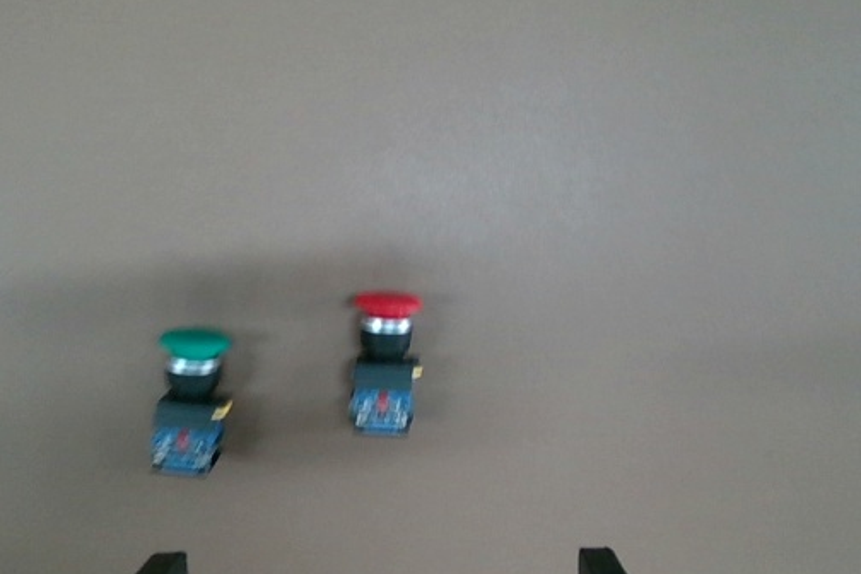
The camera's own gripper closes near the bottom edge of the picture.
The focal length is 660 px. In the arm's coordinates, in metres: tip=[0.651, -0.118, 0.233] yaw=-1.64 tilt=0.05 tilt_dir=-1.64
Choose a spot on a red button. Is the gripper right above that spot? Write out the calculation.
Red button: pixel (380, 304)
Spot straight below the gripper: (386, 382)
Error right in the image ≈ -0.003 m
Error up in the image ≈ 0.044 m
Image right, in the arm's axes = (cos(yaw), sin(yaw)) = (cos(-1.64), sin(-1.64)) = (-0.069, -0.998)
Image up, in the arm's axes = (-sin(yaw), cos(yaw)) = (0.998, -0.069)
Move = error right · image right + error up · image up = -0.003 · (-0.069, -0.998) + 0.044 · (0.998, -0.069) = (0.044, 0.000) m
Goal = tip + move = (0.651, -0.118) + (0.044, 0.000) = (0.695, -0.118) m
Distance to move = √(0.044² + 0.000²) = 0.044 m
Lined up (within 0.02 m)? 0.044 ≥ 0.02, so no
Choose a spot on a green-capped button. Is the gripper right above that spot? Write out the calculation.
Green-capped button: pixel (190, 342)
Spot straight below the gripper: (386, 382)
Error right in the image ≈ -0.107 m
Error up in the image ≈ 0.026 m
Image right, in the arm's axes = (cos(yaw), sin(yaw)) = (cos(-1.64), sin(-1.64)) = (-0.069, -0.998)
Image up, in the arm's axes = (-sin(yaw), cos(yaw)) = (0.998, -0.069)
Move = error right · image right + error up · image up = -0.107 · (-0.069, -0.998) + 0.026 · (0.998, -0.069) = (0.033, 0.105) m
Goal = tip + move = (0.651, -0.118) + (0.033, 0.105) = (0.684, -0.013) m
Distance to move = √(0.033² + 0.105²) = 0.110 m
Lined up (within 0.02 m)? 0.110 ≥ 0.02, so no
